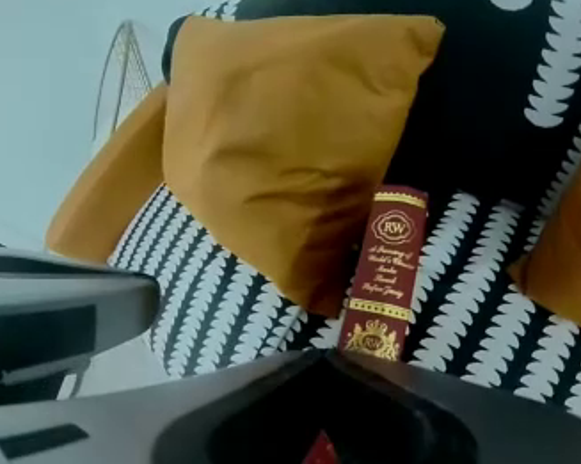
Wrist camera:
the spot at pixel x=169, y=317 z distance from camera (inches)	19.3
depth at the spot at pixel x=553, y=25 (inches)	5.9
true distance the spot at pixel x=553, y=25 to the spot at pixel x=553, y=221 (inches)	8.6
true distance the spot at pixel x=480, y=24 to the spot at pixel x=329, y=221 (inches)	11.6
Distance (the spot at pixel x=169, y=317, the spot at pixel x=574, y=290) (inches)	24.3
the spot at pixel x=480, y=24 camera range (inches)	8.0
